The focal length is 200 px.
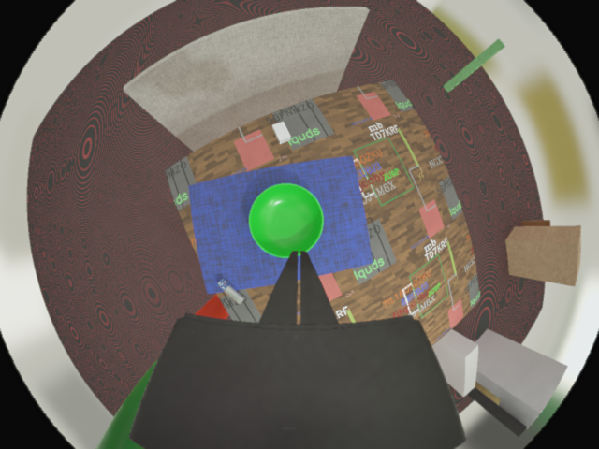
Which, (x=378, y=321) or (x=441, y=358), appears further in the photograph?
(x=441, y=358)

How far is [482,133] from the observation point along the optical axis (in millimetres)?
1526

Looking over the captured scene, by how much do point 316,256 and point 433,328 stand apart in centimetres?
48.1

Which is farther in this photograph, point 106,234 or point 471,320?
point 471,320

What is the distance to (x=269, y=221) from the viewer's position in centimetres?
44.2

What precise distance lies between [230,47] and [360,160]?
49.1 centimetres

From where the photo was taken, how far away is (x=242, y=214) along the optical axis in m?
0.443

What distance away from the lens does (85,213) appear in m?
1.194

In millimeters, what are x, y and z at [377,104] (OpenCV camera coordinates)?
(230, -354, 475)

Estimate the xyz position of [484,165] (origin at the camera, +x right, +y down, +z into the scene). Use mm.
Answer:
(2161, -695, 1508)

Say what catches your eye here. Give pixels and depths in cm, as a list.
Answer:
- battery (230, 291): 41.8 cm
- bowl (285, 220): 44.5 cm
- block (282, 132): 43.4 cm

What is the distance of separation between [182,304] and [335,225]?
1.433 metres

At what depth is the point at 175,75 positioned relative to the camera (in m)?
0.361

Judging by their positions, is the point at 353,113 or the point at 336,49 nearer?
the point at 353,113

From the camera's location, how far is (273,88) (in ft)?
2.147

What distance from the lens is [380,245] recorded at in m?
0.466

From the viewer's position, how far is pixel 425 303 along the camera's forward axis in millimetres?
475

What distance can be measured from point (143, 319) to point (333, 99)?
81.37 inches
